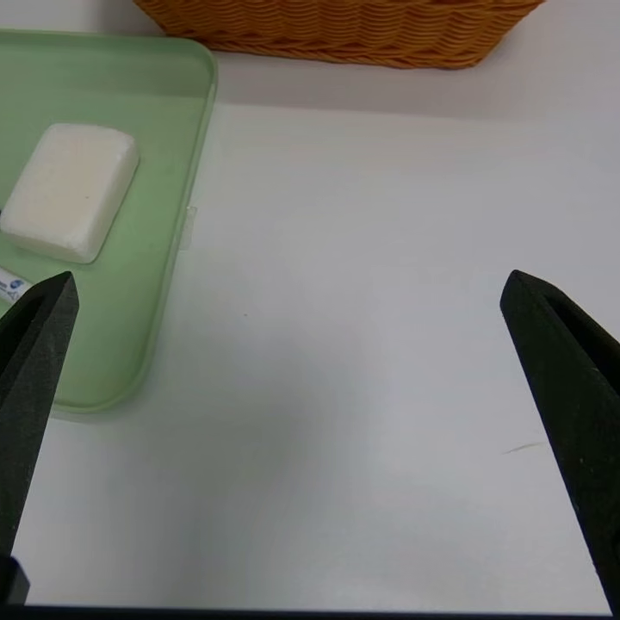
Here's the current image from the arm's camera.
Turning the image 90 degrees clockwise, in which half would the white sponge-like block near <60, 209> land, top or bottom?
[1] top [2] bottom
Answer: 1
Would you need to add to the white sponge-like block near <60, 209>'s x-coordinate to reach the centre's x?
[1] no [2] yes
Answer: 2
